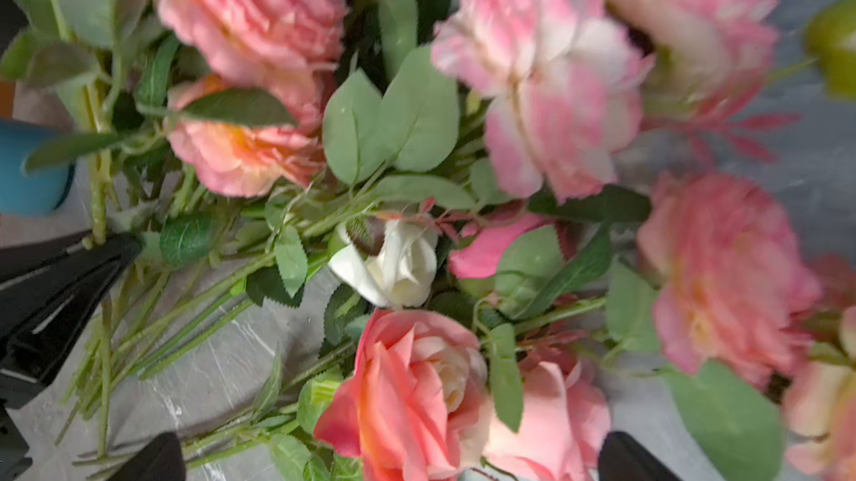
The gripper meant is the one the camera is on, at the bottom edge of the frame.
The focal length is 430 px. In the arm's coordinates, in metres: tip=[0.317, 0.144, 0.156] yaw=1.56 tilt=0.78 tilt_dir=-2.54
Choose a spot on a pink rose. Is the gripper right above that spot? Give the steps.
Pink rose: at (410, 413)
Spot straight below the gripper: (498, 382)
Gap right in the picture ~ -0.032 m
Gap up in the picture ~ -0.012 m
Picture right, in the arm's axes = (cos(yaw), sin(yaw)) = (cos(1.56), sin(1.56)) = (0.011, 1.000)
Picture up, in the arm's axes = (-sin(yaw), cos(yaw)) = (-1.000, 0.011)
Move = gap right * picture right + gap up * picture up = -0.032 * (0.011, 1.000) + (-0.012) * (-1.000, 0.011) = (0.012, -0.032) m
New position = tip + move = (0.317, 0.144) + (0.012, -0.032) = (0.329, 0.112) m
Length of the move = sqrt(0.012**2 + (-0.032)**2) = 0.034 m
Lined up (within 0.02 m)? 0.034 >= 0.02, so no
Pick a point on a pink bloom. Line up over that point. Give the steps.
Pink bloom: at (532, 44)
Spot straight below the gripper: (498, 382)
Gap right in the picture ~ 0.029 m
Gap up in the picture ~ 0.097 m
Picture right, in the arm's axes = (cos(yaw), sin(yaw)) = (cos(1.56), sin(1.56)) = (0.011, 1.000)
Picture up, in the arm's axes = (-sin(yaw), cos(yaw)) = (-1.000, 0.011)
Move = gap right * picture right + gap up * picture up = 0.029 * (0.011, 1.000) + 0.097 * (-1.000, 0.011) = (-0.097, 0.030) m
New position = tip + move = (0.317, 0.144) + (-0.097, 0.030) = (0.220, 0.174) m
Length of the move = sqrt((-0.097)**2 + 0.030**2) = 0.102 m
Lined up before the move (within 0.02 m)? 0.102 >= 0.02, so no
